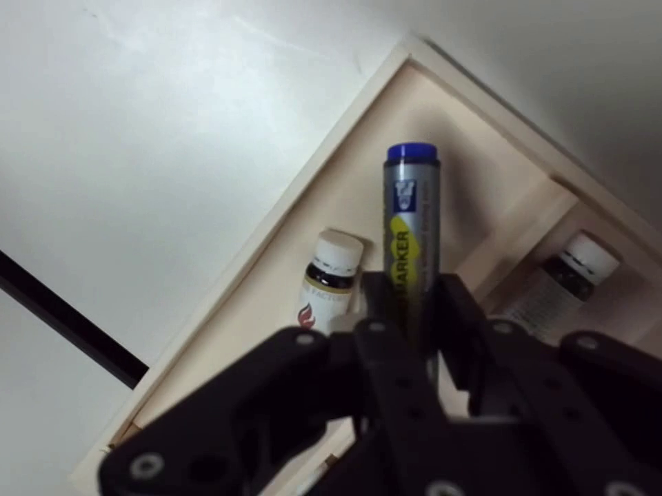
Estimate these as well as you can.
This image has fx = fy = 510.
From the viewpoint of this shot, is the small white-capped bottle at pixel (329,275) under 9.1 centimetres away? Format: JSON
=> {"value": false}
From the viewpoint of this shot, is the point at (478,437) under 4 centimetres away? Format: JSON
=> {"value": false}
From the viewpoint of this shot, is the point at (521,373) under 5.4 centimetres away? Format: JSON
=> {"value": false}
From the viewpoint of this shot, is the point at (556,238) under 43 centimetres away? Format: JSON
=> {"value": true}
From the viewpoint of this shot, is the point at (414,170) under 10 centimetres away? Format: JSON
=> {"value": false}
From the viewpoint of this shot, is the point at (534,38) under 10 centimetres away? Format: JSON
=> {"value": false}
